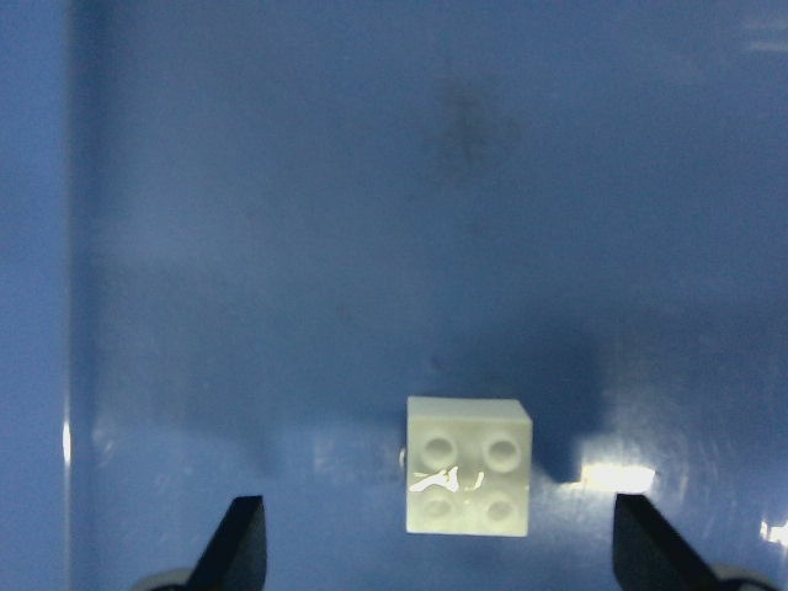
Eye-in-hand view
(1) Up-down offset from the TCP line to the white four-stud block, per the wrist camera? In millimetres, please.
Solution: 19 up
(2) The white four-stud block sideways from the fingers: how far? In millimetres, please.
Solution: 7 to the right
(3) What is the depth value of the white four-stud block? In millimetres, please. Leave out the unit.
Solution: 152
